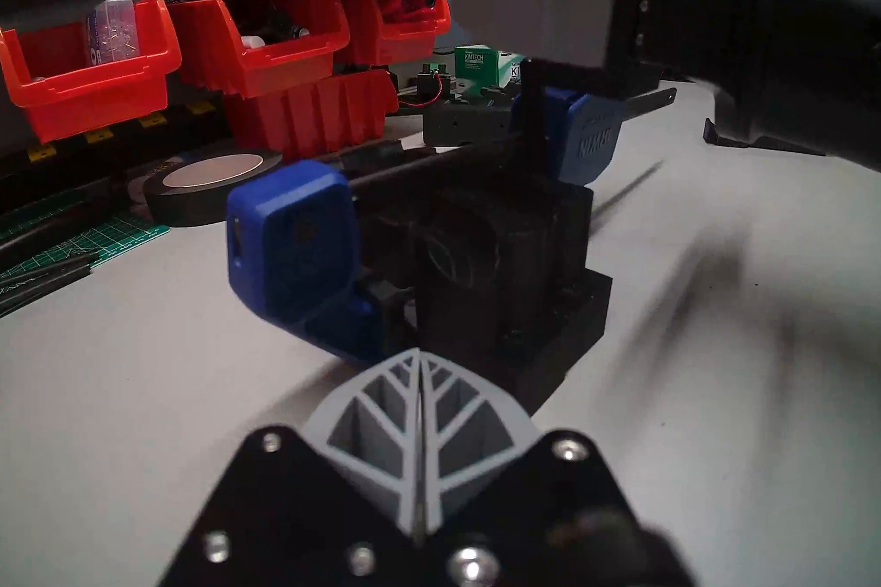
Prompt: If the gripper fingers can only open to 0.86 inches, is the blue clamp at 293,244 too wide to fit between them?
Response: Yes.

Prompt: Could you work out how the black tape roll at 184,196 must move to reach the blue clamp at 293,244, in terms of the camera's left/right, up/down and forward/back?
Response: Right 5.2 inches; down 1.3 inches; back 6.9 inches.

